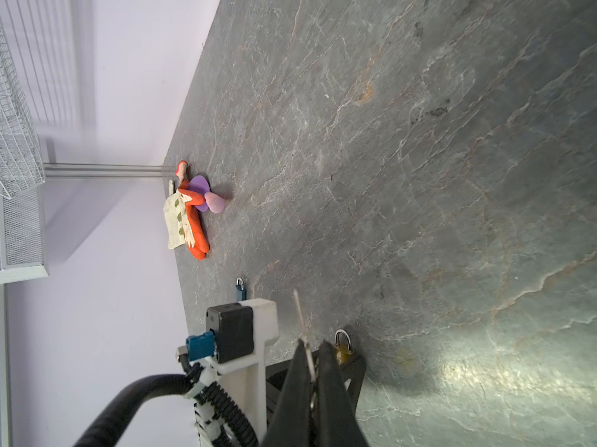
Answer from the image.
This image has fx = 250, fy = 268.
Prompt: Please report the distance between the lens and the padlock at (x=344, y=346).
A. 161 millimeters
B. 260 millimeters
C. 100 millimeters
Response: B.

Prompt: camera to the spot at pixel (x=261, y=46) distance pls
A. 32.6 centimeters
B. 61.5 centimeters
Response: A.

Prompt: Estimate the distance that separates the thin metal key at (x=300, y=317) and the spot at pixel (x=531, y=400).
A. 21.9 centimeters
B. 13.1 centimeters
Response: A.

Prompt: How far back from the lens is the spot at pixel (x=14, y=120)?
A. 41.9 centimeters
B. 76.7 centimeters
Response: A.

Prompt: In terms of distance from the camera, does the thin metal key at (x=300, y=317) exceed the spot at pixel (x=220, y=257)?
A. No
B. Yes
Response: A.

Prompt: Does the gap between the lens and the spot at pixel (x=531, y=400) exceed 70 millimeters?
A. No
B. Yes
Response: B.

